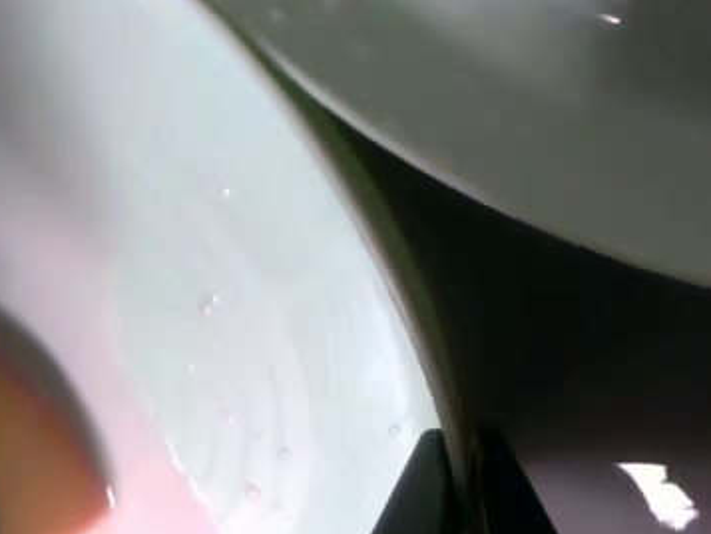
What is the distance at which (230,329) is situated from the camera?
0.369 ft

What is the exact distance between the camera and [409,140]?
3.38 inches

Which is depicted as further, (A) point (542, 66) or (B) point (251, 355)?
(B) point (251, 355)

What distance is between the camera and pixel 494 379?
9.4cm

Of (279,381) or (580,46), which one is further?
(279,381)

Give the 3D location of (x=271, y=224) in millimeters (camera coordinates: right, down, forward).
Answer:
(-12, -7, 101)

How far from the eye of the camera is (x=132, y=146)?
4.36 inches

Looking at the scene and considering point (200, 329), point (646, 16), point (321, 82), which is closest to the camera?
point (646, 16)

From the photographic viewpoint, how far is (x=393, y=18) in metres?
0.082

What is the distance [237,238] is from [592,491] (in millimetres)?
67

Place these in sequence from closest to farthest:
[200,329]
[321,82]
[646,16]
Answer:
1. [646,16]
2. [321,82]
3. [200,329]

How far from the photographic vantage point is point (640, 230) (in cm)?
7.7

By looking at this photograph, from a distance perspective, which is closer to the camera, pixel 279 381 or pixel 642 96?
pixel 642 96

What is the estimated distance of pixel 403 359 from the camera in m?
0.097

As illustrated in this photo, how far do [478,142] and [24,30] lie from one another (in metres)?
0.080

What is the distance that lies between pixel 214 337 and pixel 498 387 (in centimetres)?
5.0

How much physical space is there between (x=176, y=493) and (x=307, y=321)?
0.055m

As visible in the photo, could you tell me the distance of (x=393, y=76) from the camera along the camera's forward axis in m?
0.085

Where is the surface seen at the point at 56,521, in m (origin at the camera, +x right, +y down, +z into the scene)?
(-0.063, 0.054, 0.149)

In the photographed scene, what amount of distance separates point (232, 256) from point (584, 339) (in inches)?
2.21

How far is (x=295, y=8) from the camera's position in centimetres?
8.7

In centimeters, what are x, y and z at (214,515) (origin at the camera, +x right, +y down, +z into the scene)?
(-2.7, 4.8, 13.1)
